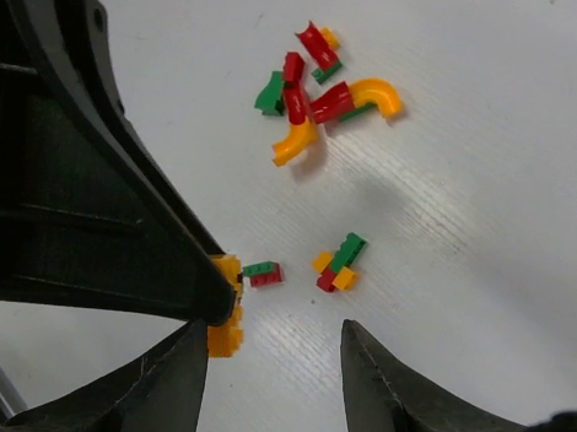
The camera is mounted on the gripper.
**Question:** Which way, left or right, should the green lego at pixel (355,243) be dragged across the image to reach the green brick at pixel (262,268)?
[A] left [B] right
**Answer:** A

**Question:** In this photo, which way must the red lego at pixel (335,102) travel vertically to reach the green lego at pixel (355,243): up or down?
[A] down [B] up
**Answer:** A

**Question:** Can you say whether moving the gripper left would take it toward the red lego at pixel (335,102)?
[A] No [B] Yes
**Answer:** A

